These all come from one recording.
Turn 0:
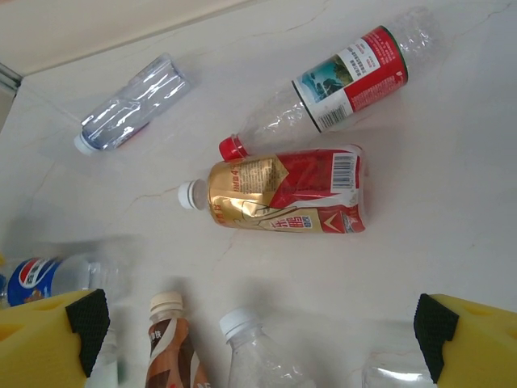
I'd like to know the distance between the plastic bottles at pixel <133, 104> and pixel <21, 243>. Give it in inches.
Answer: 10.9 inches.
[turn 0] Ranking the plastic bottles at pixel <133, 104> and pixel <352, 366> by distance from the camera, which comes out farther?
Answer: The plastic bottles at pixel <133, 104>.
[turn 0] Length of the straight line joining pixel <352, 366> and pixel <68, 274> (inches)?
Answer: 12.4 inches.
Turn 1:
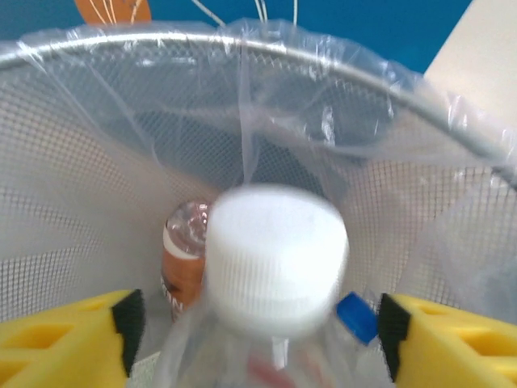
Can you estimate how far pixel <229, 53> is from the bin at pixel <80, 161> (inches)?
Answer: 3.6 inches.
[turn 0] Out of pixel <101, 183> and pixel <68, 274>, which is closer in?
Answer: Pixel <68, 274>.
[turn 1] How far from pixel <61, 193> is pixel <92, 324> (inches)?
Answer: 4.5 inches.
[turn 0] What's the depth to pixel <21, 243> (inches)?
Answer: 18.7 inches.
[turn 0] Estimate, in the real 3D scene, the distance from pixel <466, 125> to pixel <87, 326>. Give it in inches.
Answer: 12.6 inches.
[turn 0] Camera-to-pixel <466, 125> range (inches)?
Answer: 11.1 inches.
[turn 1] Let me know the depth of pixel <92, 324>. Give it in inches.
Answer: 2.8 inches.
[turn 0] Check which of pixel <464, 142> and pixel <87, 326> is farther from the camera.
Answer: Pixel <464, 142>.
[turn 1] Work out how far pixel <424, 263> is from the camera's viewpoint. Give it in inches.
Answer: 7.0 inches.
